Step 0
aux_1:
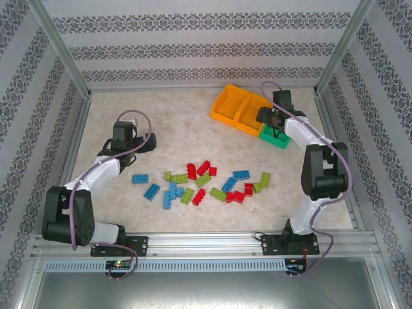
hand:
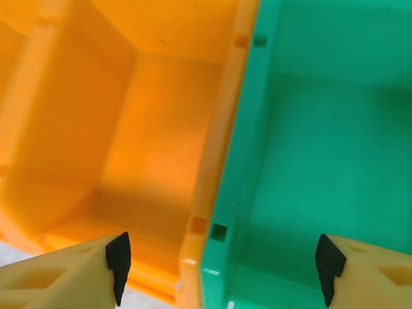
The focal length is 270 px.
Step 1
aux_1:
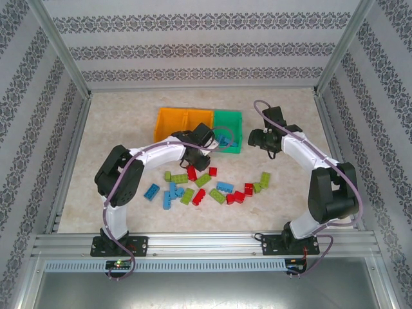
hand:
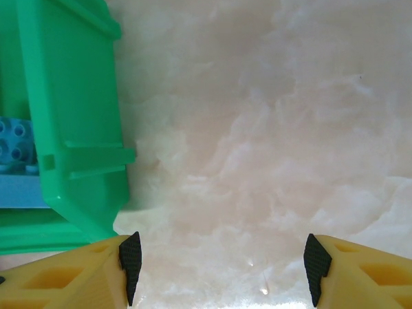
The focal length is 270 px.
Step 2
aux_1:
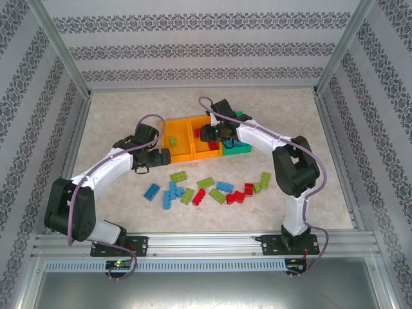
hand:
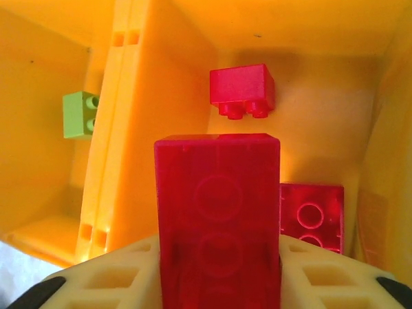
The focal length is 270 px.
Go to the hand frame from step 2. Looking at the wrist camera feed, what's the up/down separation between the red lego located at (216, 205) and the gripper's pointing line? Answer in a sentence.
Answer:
Measured in the wrist cam image, the red lego located at (216, 205)'s vertical distance from the end effector's aim line is 3 cm up.
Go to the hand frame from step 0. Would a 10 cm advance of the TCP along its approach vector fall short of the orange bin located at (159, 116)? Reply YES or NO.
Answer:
YES
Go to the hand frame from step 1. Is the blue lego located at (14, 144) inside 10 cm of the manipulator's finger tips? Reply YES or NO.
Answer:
NO
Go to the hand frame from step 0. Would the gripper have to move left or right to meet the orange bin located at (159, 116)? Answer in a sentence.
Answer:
For alignment with the orange bin located at (159, 116), the direction of travel is left.
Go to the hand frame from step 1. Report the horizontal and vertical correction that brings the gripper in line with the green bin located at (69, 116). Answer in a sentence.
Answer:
To aim the arm at the green bin located at (69, 116), jog it 7 cm to the left and 3 cm up.
